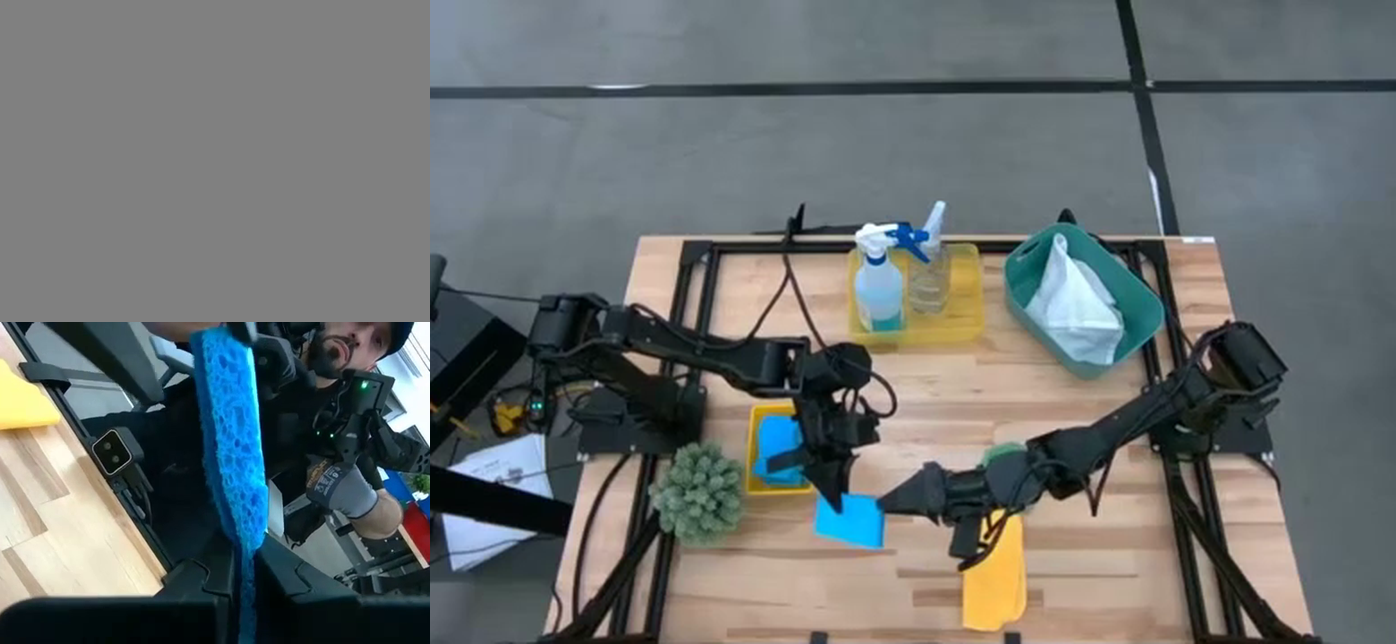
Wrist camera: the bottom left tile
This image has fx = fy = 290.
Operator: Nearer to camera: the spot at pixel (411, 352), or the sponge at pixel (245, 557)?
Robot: The sponge at pixel (245, 557).
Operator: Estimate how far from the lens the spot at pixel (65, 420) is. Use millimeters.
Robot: 372 mm.
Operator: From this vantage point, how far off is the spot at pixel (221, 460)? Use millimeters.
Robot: 87 mm.
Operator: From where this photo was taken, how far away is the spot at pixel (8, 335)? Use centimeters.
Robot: 36.8 cm.
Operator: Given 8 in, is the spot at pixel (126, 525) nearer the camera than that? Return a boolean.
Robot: False
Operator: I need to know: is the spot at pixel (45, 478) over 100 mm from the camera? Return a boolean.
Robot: True
